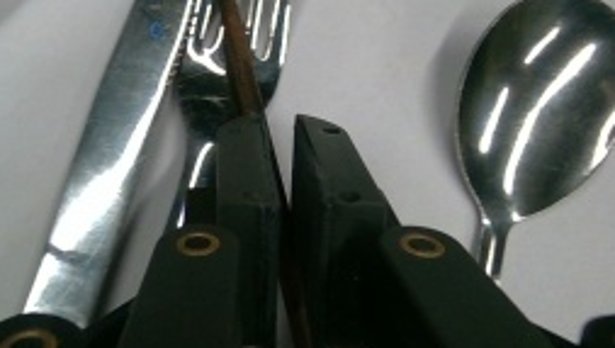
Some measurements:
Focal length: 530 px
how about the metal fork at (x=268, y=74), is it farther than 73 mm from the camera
Yep.
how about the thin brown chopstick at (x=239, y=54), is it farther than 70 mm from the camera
Yep.
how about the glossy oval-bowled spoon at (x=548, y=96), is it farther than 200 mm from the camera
Nope.
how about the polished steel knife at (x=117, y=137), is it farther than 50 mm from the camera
Yep.
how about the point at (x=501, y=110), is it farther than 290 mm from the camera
Nope.
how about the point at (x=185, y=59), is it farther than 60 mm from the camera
Yep.
